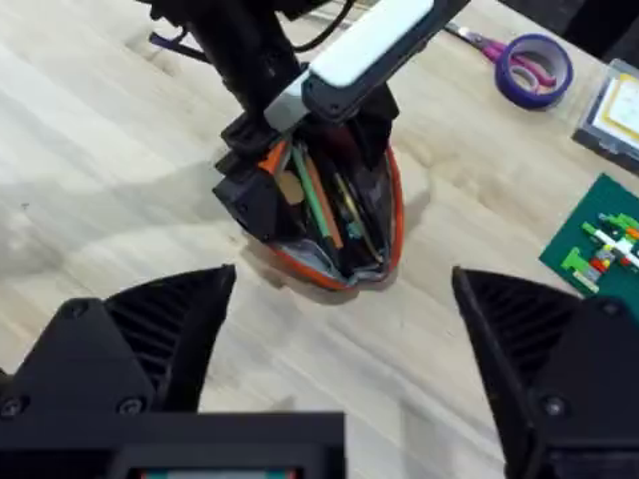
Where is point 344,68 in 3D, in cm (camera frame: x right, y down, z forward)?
(1.5, -10.1, 28.5)

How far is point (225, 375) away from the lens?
483 millimetres

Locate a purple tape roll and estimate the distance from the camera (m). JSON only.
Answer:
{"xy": [533, 65], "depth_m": 0.652}

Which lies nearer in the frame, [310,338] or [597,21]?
[310,338]

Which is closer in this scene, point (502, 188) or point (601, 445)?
point (601, 445)

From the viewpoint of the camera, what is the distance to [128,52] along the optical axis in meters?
0.613

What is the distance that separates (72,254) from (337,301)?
10.97 inches

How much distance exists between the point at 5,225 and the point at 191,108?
235mm

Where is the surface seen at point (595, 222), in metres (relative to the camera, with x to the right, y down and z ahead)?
(0.336, -0.020, 0.580)

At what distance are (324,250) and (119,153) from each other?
26.6 centimetres

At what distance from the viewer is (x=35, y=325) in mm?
485

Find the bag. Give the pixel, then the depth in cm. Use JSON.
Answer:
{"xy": [321, 272], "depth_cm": 48.5}

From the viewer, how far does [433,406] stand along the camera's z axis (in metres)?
0.488

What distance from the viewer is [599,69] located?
67.5 centimetres

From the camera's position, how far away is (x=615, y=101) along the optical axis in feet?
1.989

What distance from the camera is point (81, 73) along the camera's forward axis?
23.49 inches

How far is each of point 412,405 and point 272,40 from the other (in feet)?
1.186

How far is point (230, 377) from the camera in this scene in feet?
1.584

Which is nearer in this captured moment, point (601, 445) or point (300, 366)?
point (601, 445)
